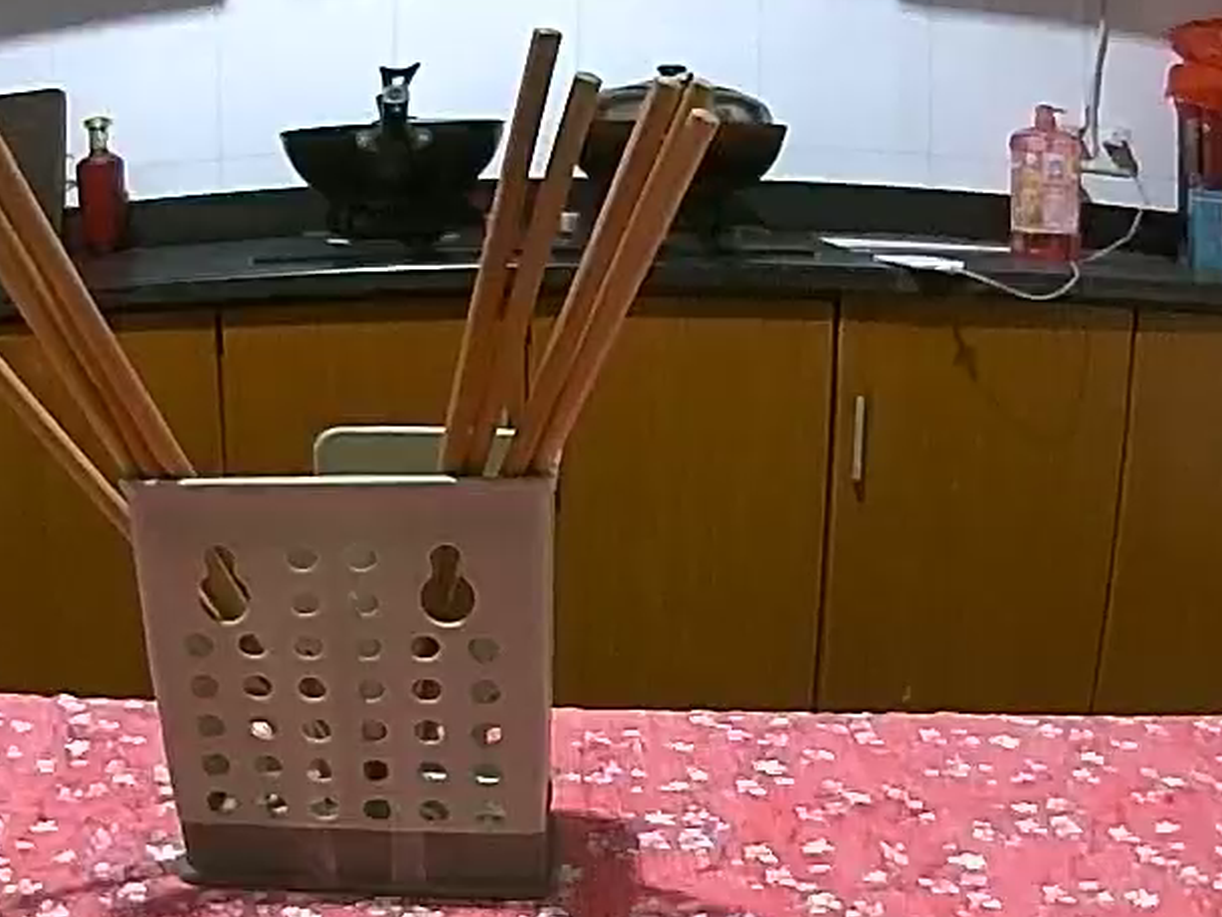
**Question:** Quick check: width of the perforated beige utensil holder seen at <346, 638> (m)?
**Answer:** 0.126 metres

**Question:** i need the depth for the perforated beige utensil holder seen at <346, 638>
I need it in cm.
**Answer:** 37.5 centimetres

